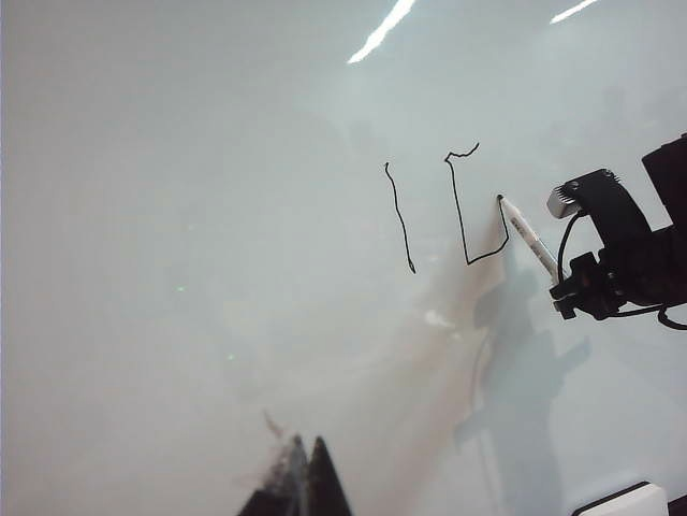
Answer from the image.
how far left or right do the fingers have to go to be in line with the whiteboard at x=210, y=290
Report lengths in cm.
Left: 14.2 centimeters.

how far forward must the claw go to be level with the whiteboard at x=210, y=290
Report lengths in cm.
Roughly 36.2 centimeters.

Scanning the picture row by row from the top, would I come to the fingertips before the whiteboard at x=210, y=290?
No.

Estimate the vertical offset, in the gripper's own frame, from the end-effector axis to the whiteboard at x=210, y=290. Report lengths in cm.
Down: 19.5 centimeters.

